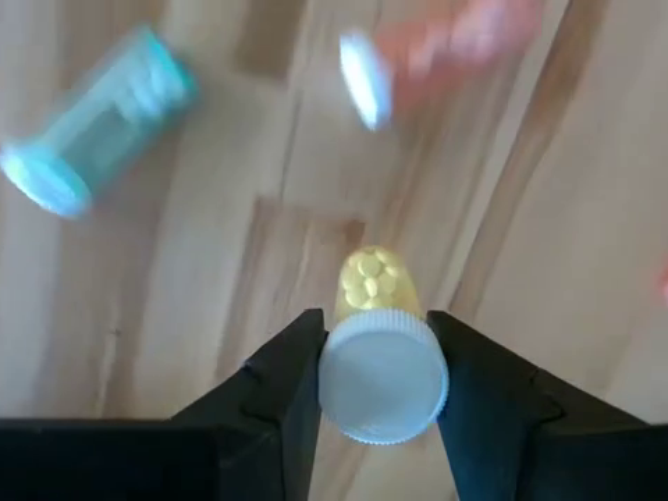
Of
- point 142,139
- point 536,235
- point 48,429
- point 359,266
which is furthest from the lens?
point 536,235

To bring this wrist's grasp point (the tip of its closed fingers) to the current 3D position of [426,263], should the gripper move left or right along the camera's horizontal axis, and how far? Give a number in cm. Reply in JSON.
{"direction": "right", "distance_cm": 2.5}

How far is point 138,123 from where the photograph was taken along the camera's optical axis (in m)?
0.156

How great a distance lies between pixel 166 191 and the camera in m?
0.165

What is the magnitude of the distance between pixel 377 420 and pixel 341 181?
0.103 m

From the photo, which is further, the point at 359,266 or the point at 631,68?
the point at 631,68

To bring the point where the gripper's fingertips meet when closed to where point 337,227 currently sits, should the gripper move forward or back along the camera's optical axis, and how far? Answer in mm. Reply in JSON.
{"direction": "forward", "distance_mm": 64}

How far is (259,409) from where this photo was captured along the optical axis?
0.060 meters

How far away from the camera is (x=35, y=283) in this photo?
0.563ft

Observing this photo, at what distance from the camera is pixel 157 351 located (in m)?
0.183

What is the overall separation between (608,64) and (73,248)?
210 mm

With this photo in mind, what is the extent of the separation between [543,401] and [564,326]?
14.7 cm

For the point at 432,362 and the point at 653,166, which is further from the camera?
the point at 653,166

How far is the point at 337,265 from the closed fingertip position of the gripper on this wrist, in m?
0.071

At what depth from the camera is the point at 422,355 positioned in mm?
82

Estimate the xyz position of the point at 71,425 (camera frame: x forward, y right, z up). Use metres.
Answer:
(0.035, -0.020, -0.014)

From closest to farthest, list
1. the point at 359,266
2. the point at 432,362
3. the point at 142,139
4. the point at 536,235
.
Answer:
the point at 432,362
the point at 359,266
the point at 142,139
the point at 536,235

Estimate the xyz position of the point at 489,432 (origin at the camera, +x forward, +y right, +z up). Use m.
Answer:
(0.071, 0.025, -0.029)

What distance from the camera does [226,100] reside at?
0.521 feet

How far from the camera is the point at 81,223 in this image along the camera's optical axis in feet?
0.546

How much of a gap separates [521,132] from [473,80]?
2.7cm

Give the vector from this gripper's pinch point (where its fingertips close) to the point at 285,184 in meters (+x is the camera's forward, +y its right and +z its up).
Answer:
(0.059, -0.030, 0.044)

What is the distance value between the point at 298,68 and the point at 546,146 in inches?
3.82

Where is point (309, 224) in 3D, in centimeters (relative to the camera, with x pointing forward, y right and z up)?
(17.3, -0.9, 1.0)

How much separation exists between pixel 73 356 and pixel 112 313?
26 mm

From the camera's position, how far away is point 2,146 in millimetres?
158

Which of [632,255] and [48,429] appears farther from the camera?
[632,255]
